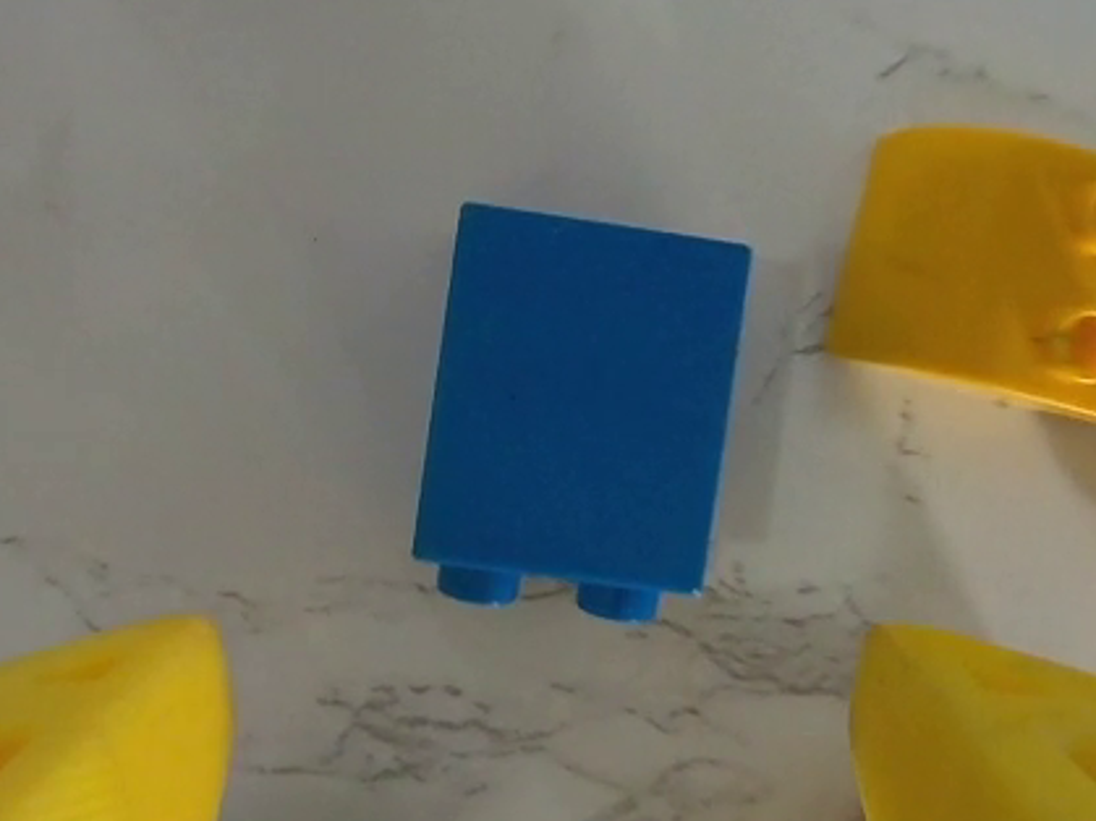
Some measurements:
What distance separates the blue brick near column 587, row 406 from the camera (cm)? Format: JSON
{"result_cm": 10.9}
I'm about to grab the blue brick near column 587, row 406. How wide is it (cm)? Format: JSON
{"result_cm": 3.2}
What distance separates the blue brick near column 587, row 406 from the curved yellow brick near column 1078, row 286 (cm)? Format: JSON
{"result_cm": 6.5}
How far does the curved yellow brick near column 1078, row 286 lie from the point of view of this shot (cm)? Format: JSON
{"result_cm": 12.5}
